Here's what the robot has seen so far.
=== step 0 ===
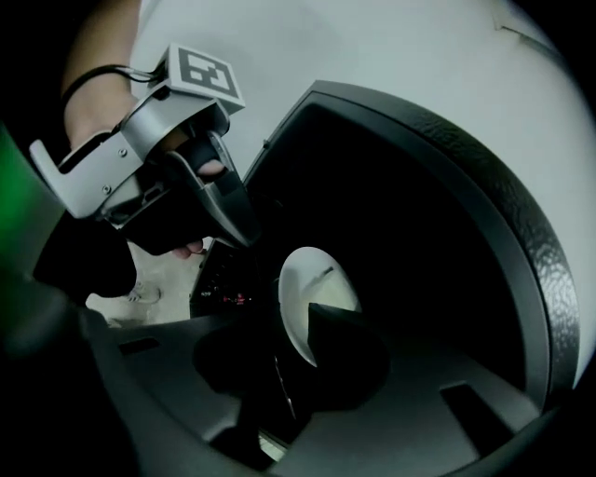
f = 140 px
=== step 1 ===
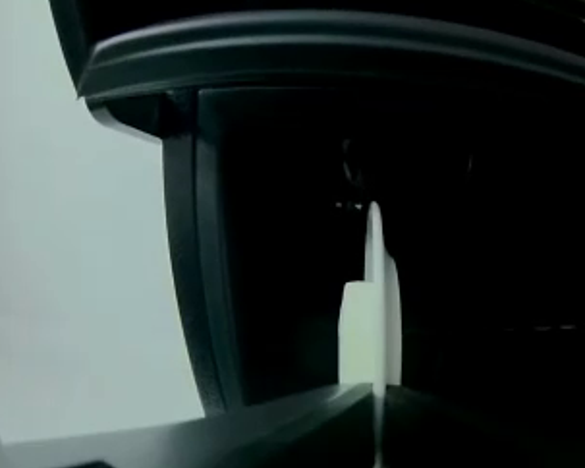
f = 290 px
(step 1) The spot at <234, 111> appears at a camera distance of 0.149 m.
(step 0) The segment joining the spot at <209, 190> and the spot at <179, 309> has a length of 0.918 m.
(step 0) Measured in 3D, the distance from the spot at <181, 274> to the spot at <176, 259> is 0.109 m.
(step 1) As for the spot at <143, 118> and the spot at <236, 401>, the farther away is the spot at <236, 401>.
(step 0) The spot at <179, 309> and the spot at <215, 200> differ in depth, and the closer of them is the spot at <215, 200>.
